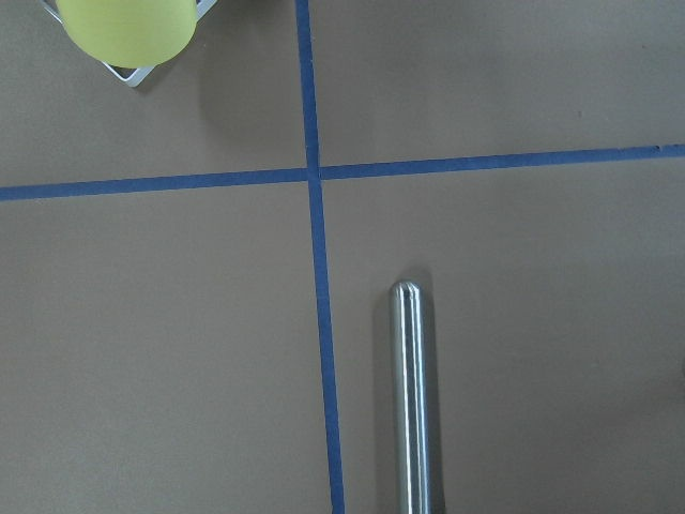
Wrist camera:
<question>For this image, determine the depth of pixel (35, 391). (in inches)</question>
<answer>14.5</answer>
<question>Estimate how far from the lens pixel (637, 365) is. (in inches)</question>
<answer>15.1</answer>
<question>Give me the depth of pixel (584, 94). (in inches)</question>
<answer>14.9</answer>
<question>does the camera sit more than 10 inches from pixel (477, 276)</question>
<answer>Yes.</answer>
